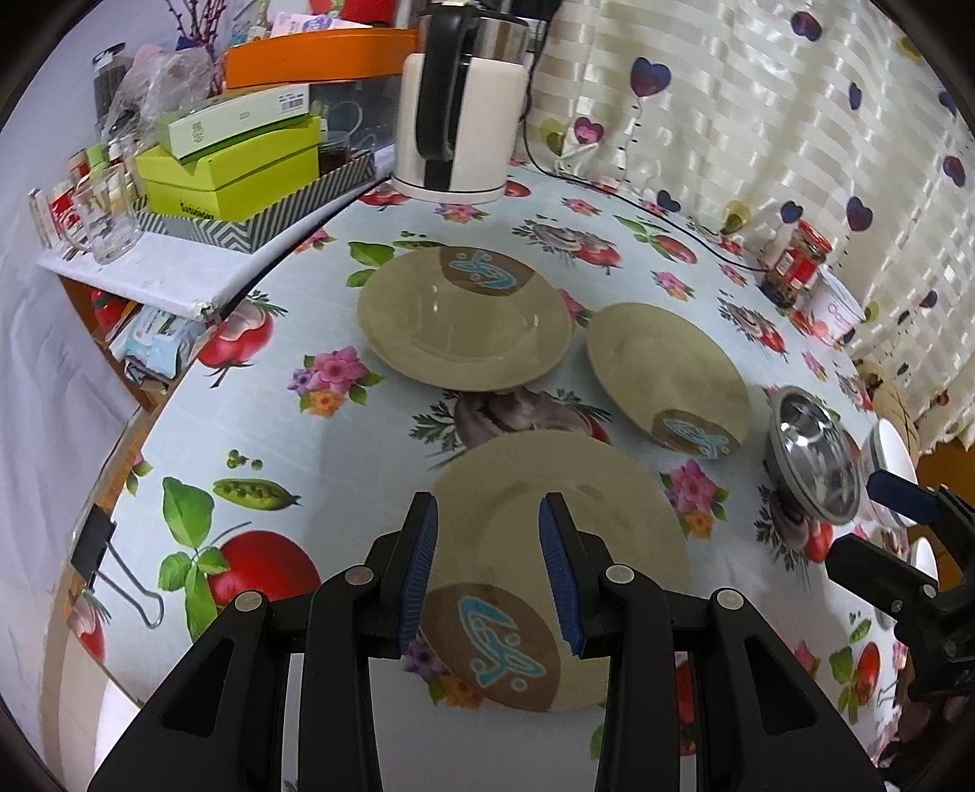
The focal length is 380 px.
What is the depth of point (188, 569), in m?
0.14
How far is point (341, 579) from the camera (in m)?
0.07
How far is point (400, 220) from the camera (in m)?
0.34
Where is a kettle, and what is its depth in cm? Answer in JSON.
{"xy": [462, 89], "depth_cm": 26.7}
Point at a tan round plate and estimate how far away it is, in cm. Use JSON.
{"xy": [451, 317], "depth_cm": 25.8}
